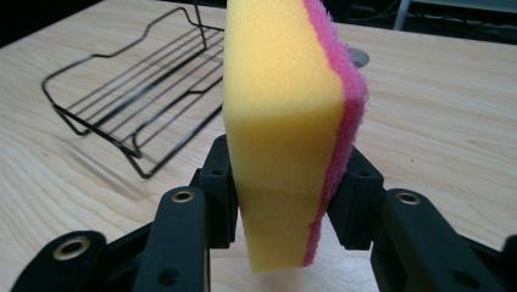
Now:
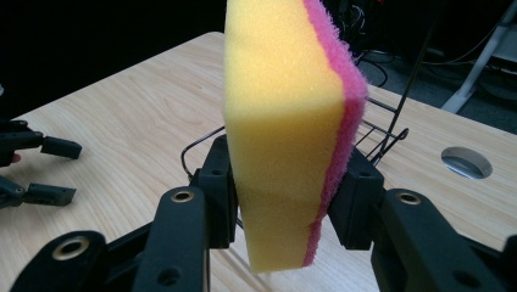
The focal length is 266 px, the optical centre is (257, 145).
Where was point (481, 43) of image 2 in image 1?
out of view
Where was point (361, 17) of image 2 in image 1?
out of view
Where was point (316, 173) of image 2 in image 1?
on the gripper
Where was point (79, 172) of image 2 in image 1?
out of view
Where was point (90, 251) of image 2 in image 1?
on the gripper
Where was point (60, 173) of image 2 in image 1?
out of view
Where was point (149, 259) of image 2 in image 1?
on the gripper
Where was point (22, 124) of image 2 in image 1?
out of view
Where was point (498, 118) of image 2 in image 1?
hidden
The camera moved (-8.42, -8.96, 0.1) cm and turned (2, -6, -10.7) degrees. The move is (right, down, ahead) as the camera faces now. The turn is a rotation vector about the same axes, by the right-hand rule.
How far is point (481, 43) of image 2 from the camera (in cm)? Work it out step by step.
Match in image 1: out of view, so can't triangulate
Depth ≈ 147.6 cm
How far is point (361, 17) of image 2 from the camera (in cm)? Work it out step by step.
Match in image 1: out of view, so can't triangulate
Depth ≈ 160.7 cm
